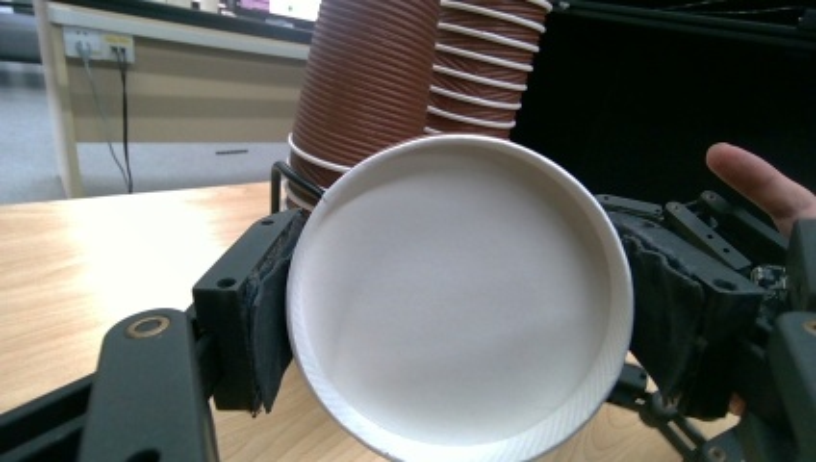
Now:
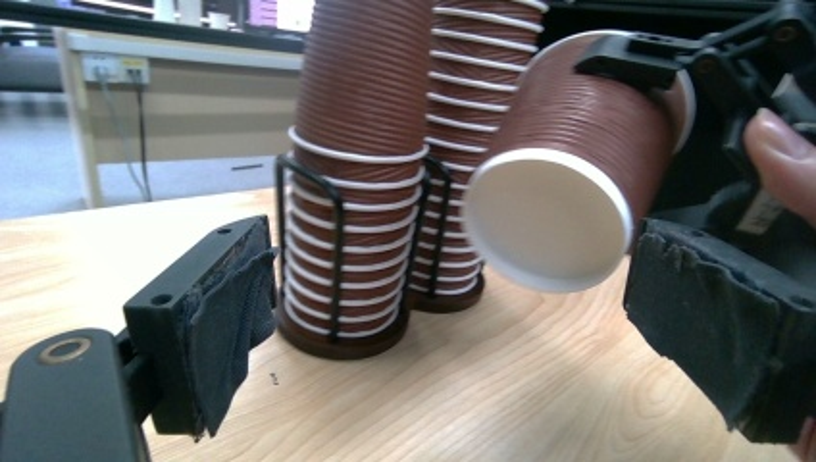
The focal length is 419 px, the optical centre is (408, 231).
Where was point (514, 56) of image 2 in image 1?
[511, 75]
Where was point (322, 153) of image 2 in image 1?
[320, 164]
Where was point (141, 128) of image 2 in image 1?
[124, 108]
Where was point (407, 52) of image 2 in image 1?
[408, 71]
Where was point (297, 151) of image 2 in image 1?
[294, 159]
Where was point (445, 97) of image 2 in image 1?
[442, 110]
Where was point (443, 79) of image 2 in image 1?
[441, 93]
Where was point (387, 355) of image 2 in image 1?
hidden
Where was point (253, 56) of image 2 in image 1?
[243, 41]
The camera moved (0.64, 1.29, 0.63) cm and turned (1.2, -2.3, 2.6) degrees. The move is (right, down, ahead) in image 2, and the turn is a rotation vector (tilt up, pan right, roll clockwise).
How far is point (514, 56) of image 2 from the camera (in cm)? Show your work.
Match in image 1: (511, 75)
Lens distortion: small
Corrected for the turn = (511, 75) rotated by (-1.2, 2.3, -2.6) degrees = (521, 78)
Disparity in y = 78 - 56 = 22 px
Pixels from centre = 78 - 231 = -153 px
Depth = (focal length * move down - pixels from centre * move ahead) / disparity = (419 * 1.29 - (-153) * 0.63) / 22 = (540.51 - (-96.39)) / 22 = 636.9 / 22 = 28.9 cm
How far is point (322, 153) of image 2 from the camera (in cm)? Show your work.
Match in image 1: (320, 164)
Lens distortion: small
Corrected for the turn = (320, 164) rotated by (-1.2, 2.3, -2.6) degrees = (335, 177)
Disparity in y = 177 - 153 = 24 px
Pixels from centre = 177 - 231 = -54 px
Depth = (focal length * move down - pixels from centre * move ahead) / disparity = (419 * 1.29 - (-54) * 0.63) / 24 = (540.51 - (-34.02)) / 24 = 574.53 / 24 = 23.9 cm
